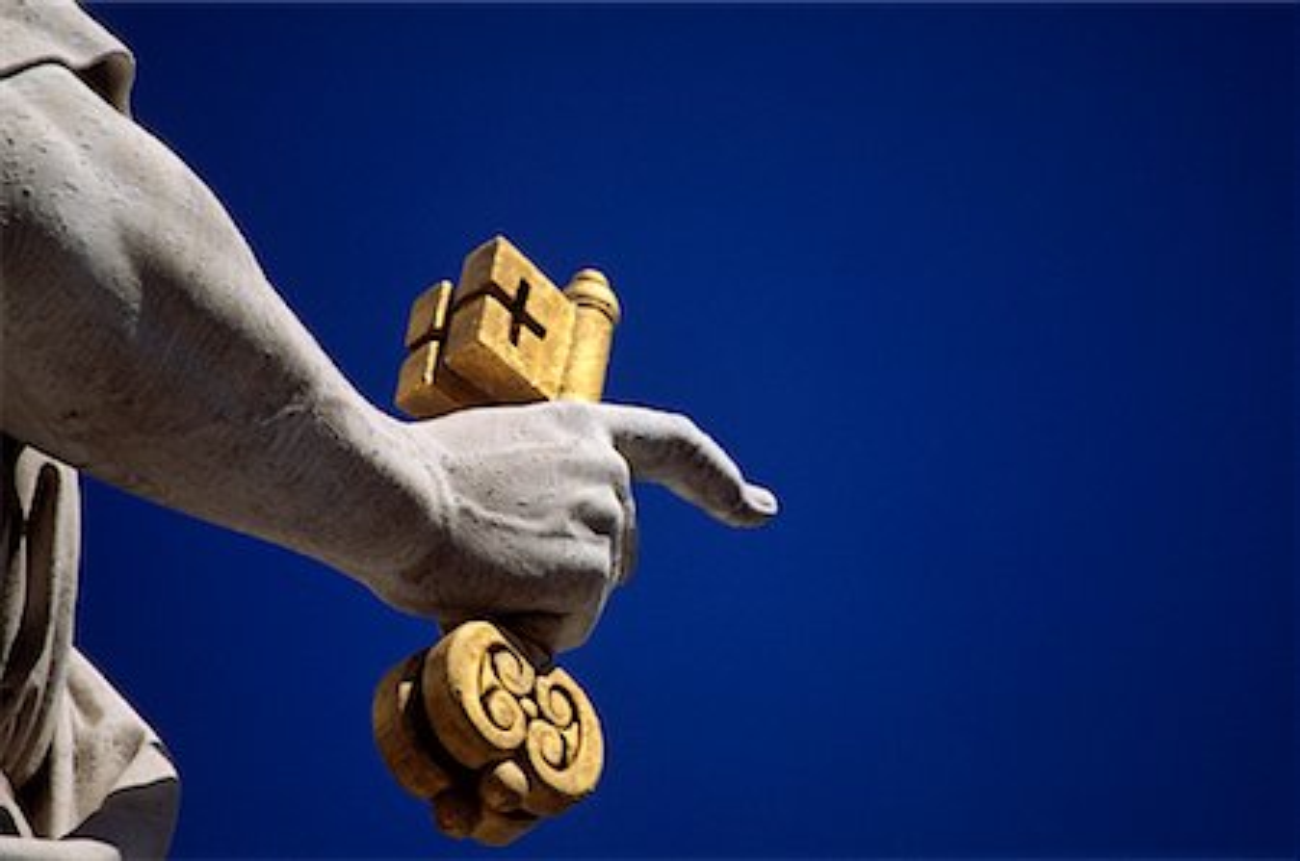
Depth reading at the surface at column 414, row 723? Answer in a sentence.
The z-distance from the camera to the surface at column 414, row 723 is 13.4 ft.
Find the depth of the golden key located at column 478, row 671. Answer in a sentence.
The distance between the lens and the golden key located at column 478, row 671 is 13.4 ft.
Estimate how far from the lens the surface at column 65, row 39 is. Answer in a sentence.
The distance from the camera to the surface at column 65, row 39 is 12.6 ft.
